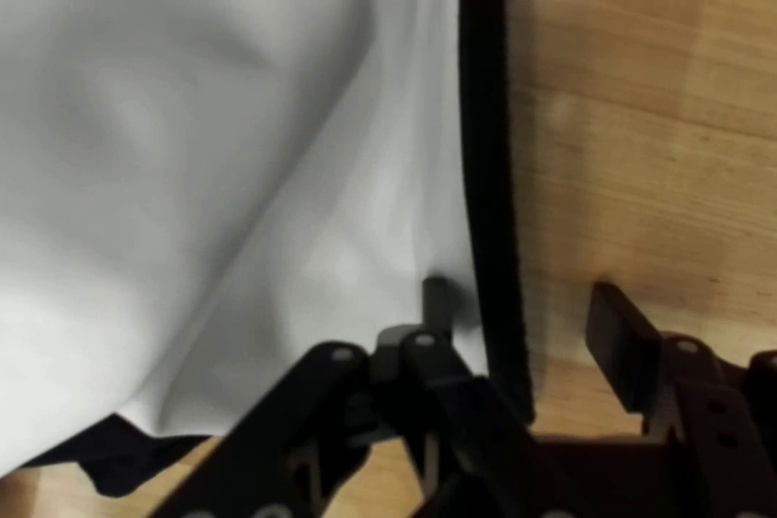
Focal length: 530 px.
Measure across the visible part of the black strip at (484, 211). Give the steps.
Actual size ≈ 1.3 cm
Endpoints: (467, 213), (513, 209)
Apparent size = √((513 − 467)² + (213 − 209)²) = 46 px
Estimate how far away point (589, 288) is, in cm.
16.2
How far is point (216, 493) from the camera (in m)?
0.08
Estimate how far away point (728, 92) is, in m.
0.14
